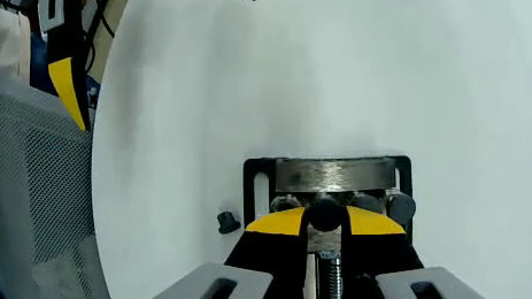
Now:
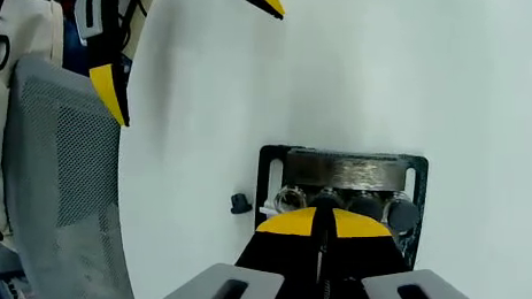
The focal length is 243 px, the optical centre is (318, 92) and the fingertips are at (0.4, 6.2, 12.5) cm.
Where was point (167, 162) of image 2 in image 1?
[143, 183]
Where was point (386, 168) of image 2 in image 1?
[375, 167]
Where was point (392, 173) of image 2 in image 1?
[382, 171]
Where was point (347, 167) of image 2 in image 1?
[337, 169]
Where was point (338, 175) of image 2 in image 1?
[329, 178]
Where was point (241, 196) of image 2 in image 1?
[228, 215]
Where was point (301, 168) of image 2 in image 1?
[293, 174]
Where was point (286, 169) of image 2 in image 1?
[275, 180]
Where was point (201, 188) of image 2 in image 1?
[183, 208]
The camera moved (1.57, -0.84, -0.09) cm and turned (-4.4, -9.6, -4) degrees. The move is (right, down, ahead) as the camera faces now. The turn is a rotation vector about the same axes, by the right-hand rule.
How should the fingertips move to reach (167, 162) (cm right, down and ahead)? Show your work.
Match in image 1: (143, 183)
Lens distortion: too large to triangulate
Estimated depth ≈ 20.1 cm
Right of the camera ≈ -15.0 cm
Down from the camera ≈ 6.9 cm
Offset = (right, down, depth) − fingertips = (-15.0, 6.9, 20.1) − (0.4, 6.2, 12.5) = (-15.4, 0.7, 7.6) cm
Would the fingertips close on that exact spot? no
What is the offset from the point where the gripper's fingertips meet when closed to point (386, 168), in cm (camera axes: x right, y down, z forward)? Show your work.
Match in image 1: (375, 167)
Lens distortion: small
With the camera's turn undone = (375, 167) rotated by (4.4, 9.6, 4) degrees = (413, 156)
Shift in x = 413 − 386 = 27 px
Pixels from centre = 413 − 318 = 95 px
Depth = (focal length × move right − pixels from centre × move ahead) ÷ shift = (243 × 1.57 − 95 × (-0.09)) ÷ 27 = (381.51 − (-8.55)) ÷ 27 = 390.06 ÷ 27 = 14.4 cm
Right of the camera ≈ 4.3 cm
Down from the camera ≈ 4.8 cm
Offset = (right, down, depth) − fingertips = (4.3, 4.8, 14.4) − (0.4, 6.2, 12.5) = (3.9, -1.4, 1.9) cm
Would the fingertips close on that exact spot? no
